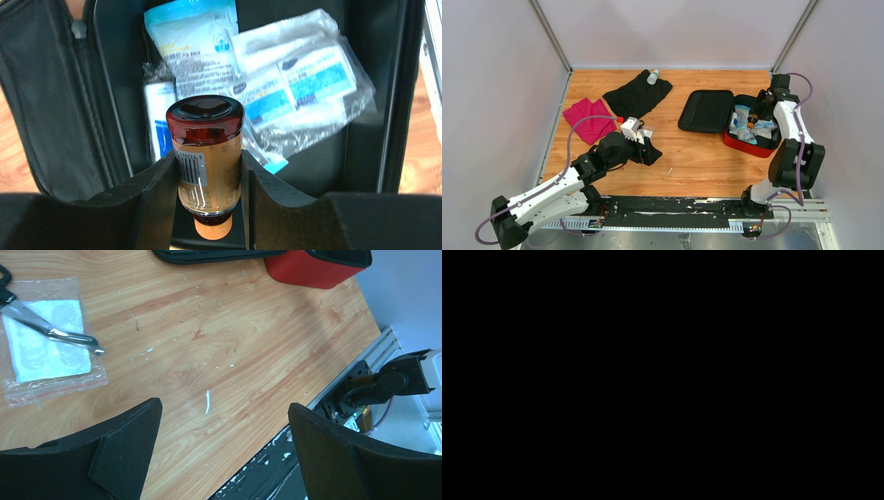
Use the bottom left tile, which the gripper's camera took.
**Question:** Let me know whether the zip bag near (47,349) is farther from the camera than 15 inches.
**Answer:** No

**Question:** What's the range from the camera to pixel (147,454), in inches?
**Answer:** 4.9

**Question:** how far away is pixel (137,331) from the camera in this shot
(Unit: inches)
**Answer:** 11.5

**Question:** Which is nearer to us in this shot, pixel (103,393) or pixel (169,354)?
**Answer:** pixel (103,393)

